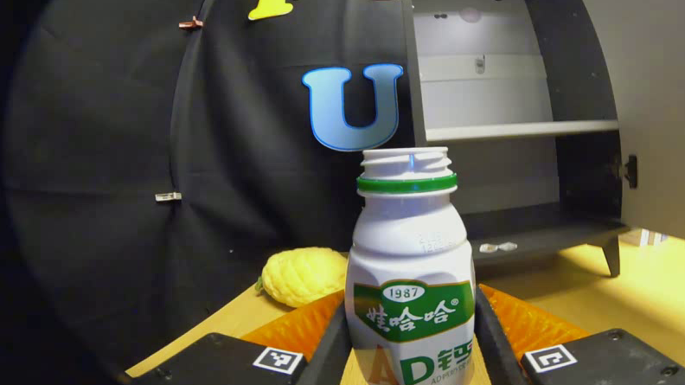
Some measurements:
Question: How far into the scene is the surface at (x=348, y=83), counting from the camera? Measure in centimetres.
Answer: 79.5 cm

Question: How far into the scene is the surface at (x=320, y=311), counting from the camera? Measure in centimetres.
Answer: 13.0 cm

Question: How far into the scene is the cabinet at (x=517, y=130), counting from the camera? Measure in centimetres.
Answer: 30.9 cm

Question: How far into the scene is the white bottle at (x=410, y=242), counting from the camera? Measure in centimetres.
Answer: 9.8 cm

